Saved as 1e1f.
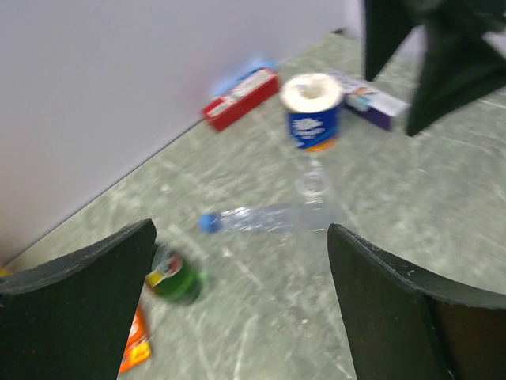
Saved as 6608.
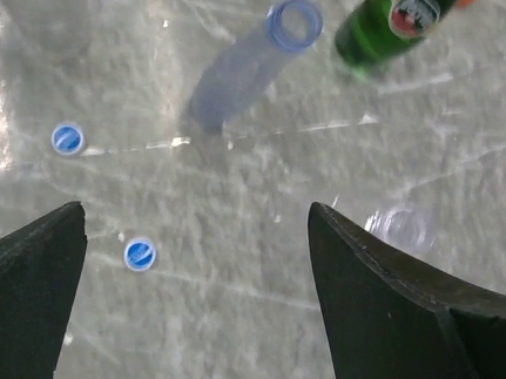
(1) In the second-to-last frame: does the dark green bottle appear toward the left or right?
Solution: Left.
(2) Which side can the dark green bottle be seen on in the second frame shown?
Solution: Right.
